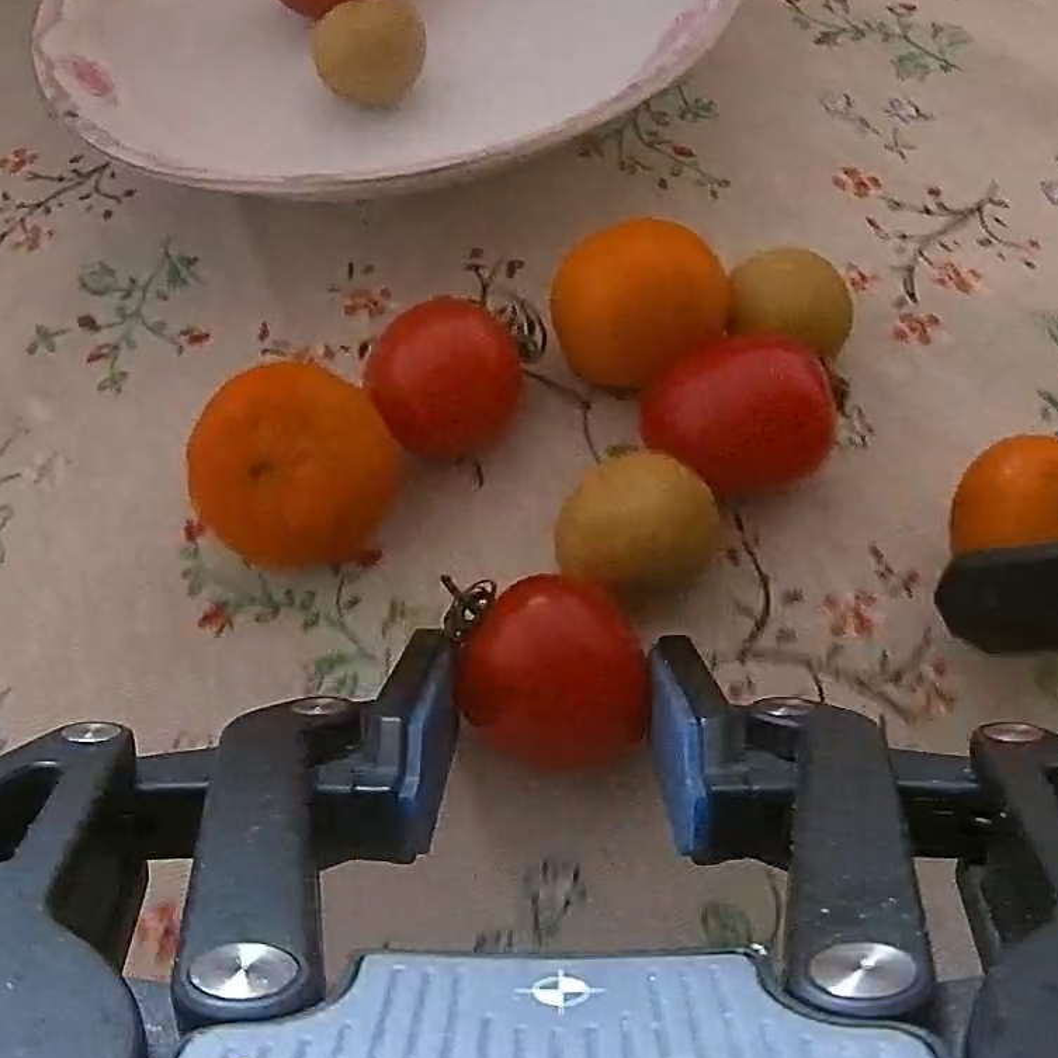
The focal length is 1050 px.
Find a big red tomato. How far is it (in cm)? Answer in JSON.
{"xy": [550, 689], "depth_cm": 14.5}
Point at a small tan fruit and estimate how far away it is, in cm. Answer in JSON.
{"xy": [370, 49], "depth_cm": 23.6}
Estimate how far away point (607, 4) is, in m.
0.265
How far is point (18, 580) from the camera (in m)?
0.183
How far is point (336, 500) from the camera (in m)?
0.171
